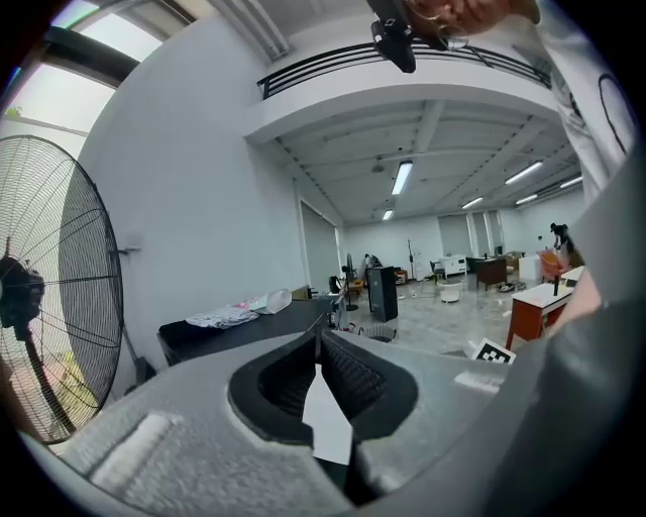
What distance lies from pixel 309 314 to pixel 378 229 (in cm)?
512.1

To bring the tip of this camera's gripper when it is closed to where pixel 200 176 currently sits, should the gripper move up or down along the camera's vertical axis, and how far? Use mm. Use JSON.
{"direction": "up", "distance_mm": 600}

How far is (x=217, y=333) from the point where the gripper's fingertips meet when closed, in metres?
0.51

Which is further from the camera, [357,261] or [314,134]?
[357,261]

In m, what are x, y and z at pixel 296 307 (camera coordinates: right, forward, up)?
(-0.113, 0.657, -0.229)

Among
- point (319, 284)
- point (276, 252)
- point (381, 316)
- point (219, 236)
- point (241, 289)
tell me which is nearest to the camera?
point (219, 236)

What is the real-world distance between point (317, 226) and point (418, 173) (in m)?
2.56

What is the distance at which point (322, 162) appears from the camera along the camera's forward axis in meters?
2.22

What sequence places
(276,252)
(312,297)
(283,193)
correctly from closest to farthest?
(276,252) < (283,193) < (312,297)

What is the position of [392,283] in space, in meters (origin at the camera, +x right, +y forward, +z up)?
(1.375, 2.781, -0.519)

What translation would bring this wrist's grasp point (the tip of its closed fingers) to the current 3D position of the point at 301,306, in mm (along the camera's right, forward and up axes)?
(-100, 557, -173)

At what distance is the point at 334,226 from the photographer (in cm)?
487.5

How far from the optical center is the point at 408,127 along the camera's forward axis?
148.7 centimetres

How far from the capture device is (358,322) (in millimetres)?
2841

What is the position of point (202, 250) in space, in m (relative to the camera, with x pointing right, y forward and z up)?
(-0.746, 0.812, 0.036)

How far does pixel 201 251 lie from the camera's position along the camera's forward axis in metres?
0.80

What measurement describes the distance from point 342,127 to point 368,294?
117.65 inches

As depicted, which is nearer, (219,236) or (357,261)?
(219,236)

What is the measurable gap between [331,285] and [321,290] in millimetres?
833

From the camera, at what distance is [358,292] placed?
4.59 metres

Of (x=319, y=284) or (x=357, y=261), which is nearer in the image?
(x=319, y=284)

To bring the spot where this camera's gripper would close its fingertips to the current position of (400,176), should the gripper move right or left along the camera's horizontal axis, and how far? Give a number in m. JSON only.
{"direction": "right", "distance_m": 1.291}

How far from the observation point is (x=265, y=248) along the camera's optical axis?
1456mm

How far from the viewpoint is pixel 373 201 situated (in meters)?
4.01

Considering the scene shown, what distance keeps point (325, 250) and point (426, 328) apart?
2893 mm

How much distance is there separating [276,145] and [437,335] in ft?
11.49

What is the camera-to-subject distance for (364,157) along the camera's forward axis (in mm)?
2153
